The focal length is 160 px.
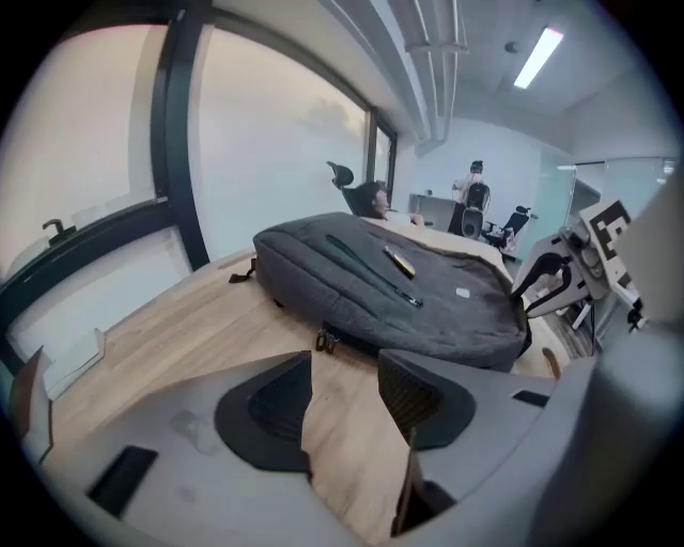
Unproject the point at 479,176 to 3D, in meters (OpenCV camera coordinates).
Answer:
(1.741, -1.244, 1.533)

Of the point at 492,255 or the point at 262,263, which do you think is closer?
the point at 262,263

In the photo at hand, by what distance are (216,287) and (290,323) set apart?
0.19 metres

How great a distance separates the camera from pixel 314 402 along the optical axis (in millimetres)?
126

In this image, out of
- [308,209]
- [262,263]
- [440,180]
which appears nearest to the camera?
[262,263]

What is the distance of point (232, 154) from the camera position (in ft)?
1.67

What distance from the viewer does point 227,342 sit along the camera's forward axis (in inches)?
6.77

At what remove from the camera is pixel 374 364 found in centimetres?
16.5

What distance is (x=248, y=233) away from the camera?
699 millimetres

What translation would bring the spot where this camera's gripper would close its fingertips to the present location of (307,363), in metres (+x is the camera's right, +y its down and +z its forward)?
(-0.030, 0.001, -0.023)

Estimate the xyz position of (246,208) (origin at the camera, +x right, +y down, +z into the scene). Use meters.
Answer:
(-0.453, -0.299, 0.655)

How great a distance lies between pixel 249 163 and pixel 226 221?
28.7 cm

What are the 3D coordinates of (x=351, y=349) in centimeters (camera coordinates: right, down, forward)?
(0.8, 9.1, 18.0)

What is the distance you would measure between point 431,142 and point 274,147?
2.95 meters

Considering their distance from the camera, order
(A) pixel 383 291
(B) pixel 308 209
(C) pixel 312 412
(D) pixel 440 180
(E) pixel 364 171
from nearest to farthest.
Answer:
(C) pixel 312 412
(A) pixel 383 291
(B) pixel 308 209
(E) pixel 364 171
(D) pixel 440 180

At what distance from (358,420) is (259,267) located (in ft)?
0.77

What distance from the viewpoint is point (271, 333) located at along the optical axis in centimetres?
19.3

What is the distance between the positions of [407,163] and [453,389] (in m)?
2.77

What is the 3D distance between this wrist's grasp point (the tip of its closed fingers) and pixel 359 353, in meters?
0.08

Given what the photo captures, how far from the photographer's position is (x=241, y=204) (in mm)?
626

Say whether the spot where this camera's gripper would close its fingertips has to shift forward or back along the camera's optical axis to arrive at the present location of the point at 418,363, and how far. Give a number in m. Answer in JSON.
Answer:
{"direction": "back", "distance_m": 0.044}

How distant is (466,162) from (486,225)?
3.800 ft

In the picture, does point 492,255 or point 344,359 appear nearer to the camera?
point 344,359

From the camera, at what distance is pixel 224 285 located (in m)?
0.28

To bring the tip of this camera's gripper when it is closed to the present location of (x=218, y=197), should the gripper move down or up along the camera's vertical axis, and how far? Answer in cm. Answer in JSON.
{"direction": "up", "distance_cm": 36.7}

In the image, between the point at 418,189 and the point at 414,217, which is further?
the point at 418,189

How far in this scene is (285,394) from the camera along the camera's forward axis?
0.213ft
